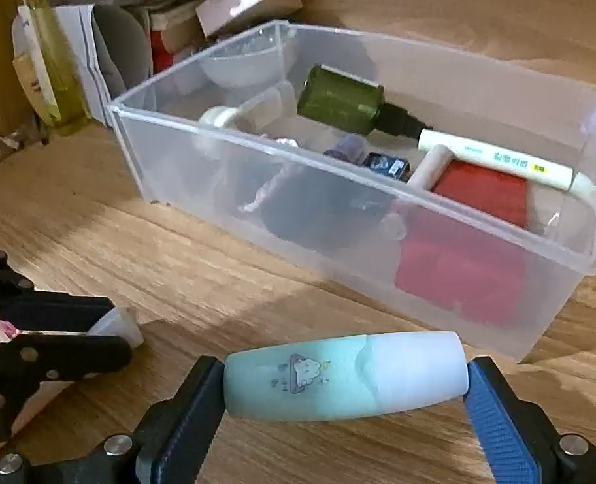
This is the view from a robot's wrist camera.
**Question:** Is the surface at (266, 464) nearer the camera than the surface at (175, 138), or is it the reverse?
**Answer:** the surface at (266, 464)

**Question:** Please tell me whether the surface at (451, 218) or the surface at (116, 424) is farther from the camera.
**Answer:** the surface at (116, 424)

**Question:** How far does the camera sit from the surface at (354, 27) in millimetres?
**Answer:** 349 millimetres

